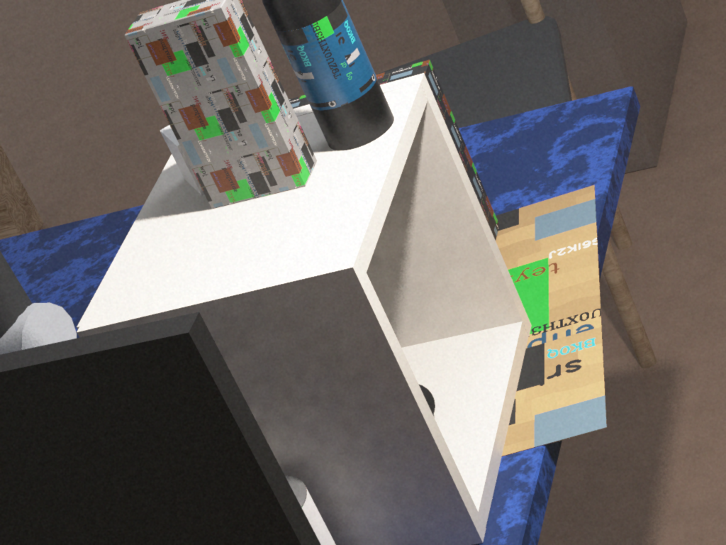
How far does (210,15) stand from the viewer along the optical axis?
59.42 inches

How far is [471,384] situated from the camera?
172.8 centimetres

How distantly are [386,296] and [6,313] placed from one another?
393mm

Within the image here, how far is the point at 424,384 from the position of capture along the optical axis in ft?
5.765

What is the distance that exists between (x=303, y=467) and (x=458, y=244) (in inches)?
11.68

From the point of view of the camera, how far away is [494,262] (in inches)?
68.94

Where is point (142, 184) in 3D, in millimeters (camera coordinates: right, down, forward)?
(-507, -203, 4482)

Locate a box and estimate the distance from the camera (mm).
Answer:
(222, 99), 1551 mm

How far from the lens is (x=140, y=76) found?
5079 millimetres

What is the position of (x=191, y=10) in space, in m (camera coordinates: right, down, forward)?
(-0.134, -0.205, 1.523)

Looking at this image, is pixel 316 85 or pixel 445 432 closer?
pixel 316 85

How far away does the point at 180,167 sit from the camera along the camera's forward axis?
1675 mm

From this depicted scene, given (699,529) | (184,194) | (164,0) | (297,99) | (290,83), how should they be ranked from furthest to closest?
(164,0) → (290,83) → (699,529) → (297,99) → (184,194)

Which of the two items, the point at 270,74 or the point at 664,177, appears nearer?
the point at 270,74

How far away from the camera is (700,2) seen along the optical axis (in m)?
4.124

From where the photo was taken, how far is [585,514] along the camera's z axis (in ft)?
9.300

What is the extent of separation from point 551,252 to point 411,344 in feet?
0.593

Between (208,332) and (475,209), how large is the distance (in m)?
0.639
